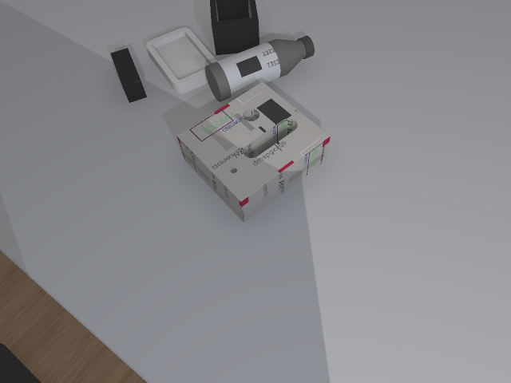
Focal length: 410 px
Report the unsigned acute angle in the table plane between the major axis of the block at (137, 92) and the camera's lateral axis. about 67°
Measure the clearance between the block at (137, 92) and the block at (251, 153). about 12.9 cm
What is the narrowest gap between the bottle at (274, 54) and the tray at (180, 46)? about 0.8 cm
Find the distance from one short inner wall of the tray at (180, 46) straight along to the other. about 9.6 cm
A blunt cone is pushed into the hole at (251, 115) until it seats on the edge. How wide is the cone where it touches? about 2.0 cm
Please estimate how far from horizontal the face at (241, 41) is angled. about 90°
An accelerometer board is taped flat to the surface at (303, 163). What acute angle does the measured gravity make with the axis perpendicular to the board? about 90°
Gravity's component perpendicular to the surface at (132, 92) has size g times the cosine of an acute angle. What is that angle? about 90°
